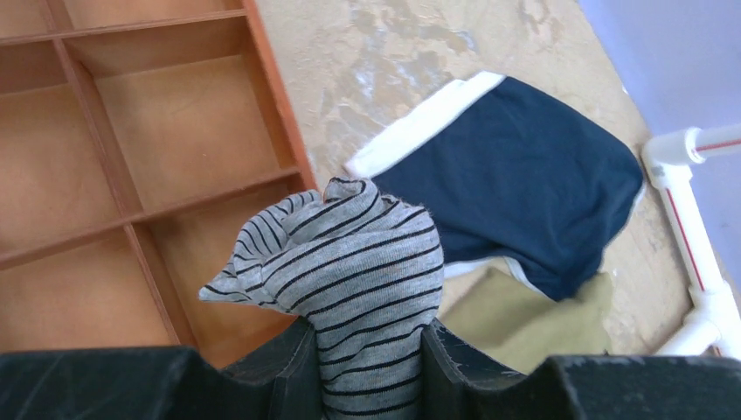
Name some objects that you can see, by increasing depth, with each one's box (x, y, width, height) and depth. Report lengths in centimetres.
1. brown wooden compartment box: [0, 0, 315, 367], 21.2 cm
2. olive green cloth: [441, 262, 172, 112], 27.7 cm
3. navy blue cloth: [373, 78, 270, 223], 31.1 cm
4. white pipe frame: [641, 124, 100, 236], 38.3 cm

